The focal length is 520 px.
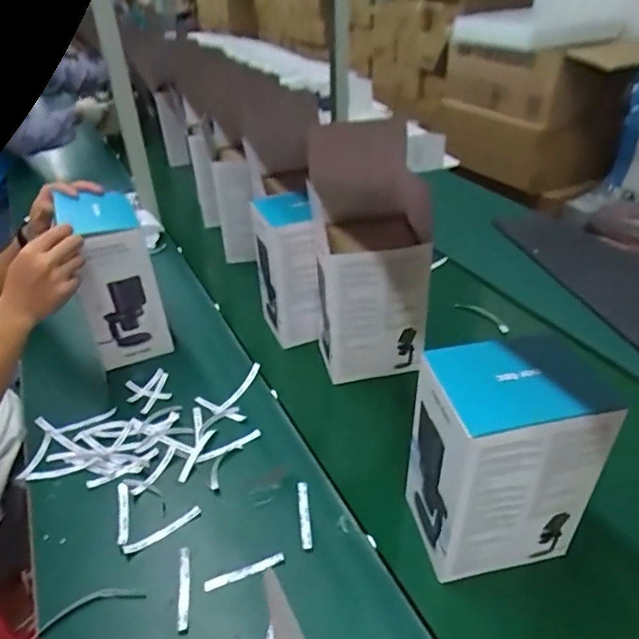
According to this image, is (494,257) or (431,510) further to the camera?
(494,257)

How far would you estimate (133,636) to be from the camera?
520mm

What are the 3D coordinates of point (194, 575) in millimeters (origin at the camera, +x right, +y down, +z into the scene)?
(-137, 280, 567)

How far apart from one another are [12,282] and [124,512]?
319 millimetres

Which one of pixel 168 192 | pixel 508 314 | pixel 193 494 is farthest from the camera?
pixel 168 192

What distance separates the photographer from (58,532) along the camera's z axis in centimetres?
61.6

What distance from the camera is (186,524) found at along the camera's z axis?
0.617m

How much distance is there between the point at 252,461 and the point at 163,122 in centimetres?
122.1

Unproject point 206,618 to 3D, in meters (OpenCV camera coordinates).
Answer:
(-0.116, 0.307, 0.532)

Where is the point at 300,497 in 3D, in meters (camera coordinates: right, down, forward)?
(-0.024, 0.220, 0.638)

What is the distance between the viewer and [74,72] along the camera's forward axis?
6.221 ft

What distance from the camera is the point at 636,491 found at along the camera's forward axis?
28.91 inches

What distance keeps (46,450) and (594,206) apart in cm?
158.4

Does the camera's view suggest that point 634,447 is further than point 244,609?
Yes

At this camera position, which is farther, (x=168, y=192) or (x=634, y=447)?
(x=168, y=192)

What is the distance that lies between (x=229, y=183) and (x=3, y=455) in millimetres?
610

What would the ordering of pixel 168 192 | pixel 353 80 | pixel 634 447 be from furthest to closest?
pixel 168 192 > pixel 353 80 > pixel 634 447

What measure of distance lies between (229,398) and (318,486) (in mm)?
209

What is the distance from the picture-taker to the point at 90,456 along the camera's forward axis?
2.318 ft

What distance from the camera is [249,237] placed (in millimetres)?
1037

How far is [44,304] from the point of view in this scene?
0.677 m

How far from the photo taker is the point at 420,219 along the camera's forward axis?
2.521ft

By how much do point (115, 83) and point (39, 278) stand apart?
667 millimetres
